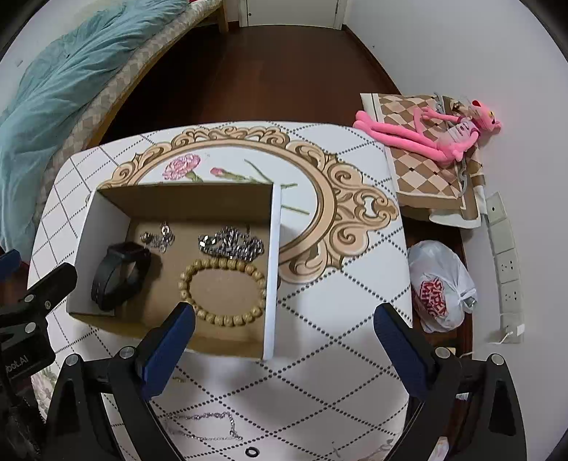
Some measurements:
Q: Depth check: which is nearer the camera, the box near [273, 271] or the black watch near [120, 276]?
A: box
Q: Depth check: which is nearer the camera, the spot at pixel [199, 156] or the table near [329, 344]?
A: table near [329, 344]
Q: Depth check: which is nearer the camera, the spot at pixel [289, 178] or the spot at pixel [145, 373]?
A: spot at pixel [145, 373]
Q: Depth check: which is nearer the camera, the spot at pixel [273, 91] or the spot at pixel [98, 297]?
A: spot at pixel [98, 297]
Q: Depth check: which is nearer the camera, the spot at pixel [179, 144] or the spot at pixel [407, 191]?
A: spot at pixel [179, 144]
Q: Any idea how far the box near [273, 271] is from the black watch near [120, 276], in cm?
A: 18.1
